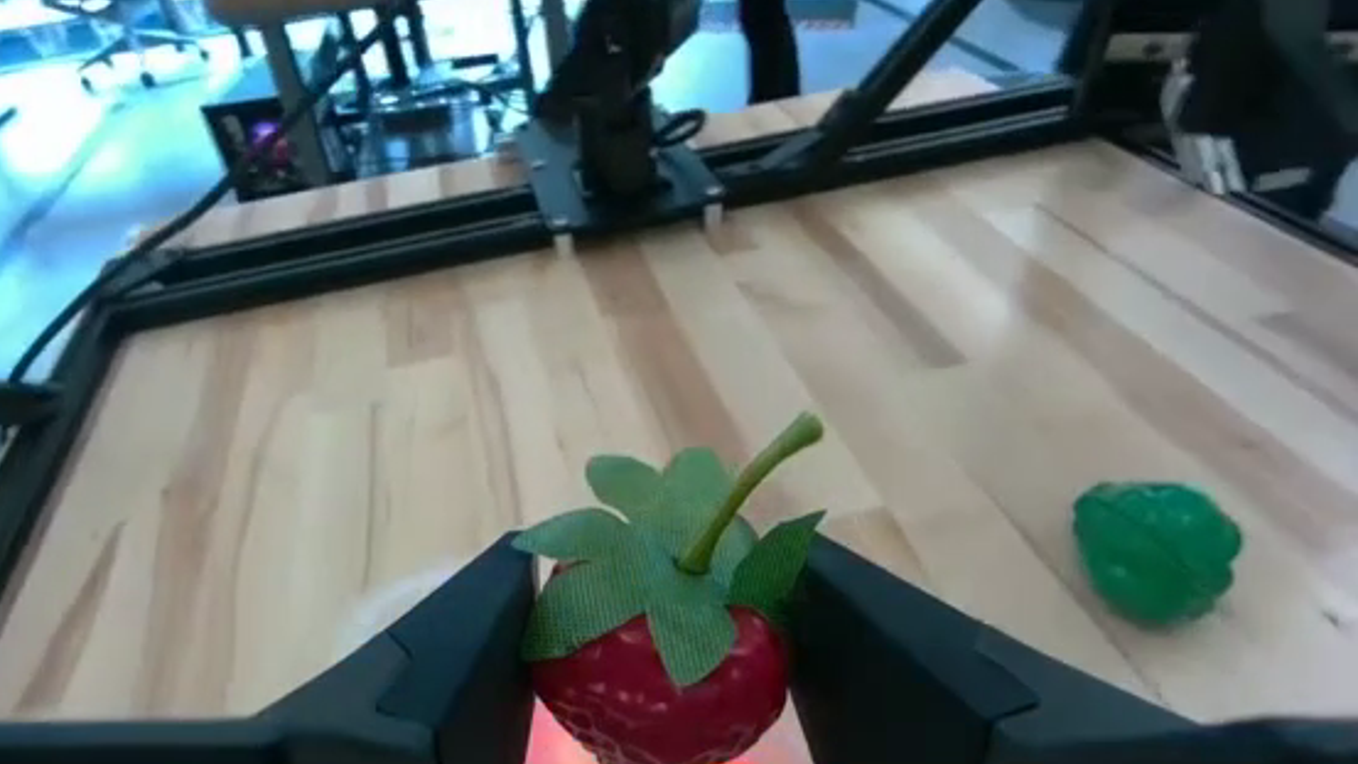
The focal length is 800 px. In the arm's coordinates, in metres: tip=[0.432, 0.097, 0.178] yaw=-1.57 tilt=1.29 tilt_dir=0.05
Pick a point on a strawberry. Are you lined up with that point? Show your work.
Strawberry: at (666, 644)
Spot straight below the gripper: (653, 565)
Error right in the image: about 0.001 m
Error up in the image: about -0.021 m
Image right, in the arm's axes = (cos(yaw), sin(yaw)) = (cos(-1.57), sin(-1.57)) = (0.001, -1.000)
Image up, in the arm's axes = (-sin(yaw), cos(yaw)) = (1.000, 0.001)
Move = error right * image right + error up * image up = 0.001 * (0.001, -1.000) + (-0.021) * (1.000, 0.001) = (-0.021, -0.001) m
Target = tip + move = (0.432, 0.097) + (-0.021, -0.001) = (0.411, 0.096) m
Distance to move = sqrt((-0.021)^2 + (-0.001)^2) = 0.021 m
Lined up (within 0.02 m)? 0.021 >= 0.02, so no
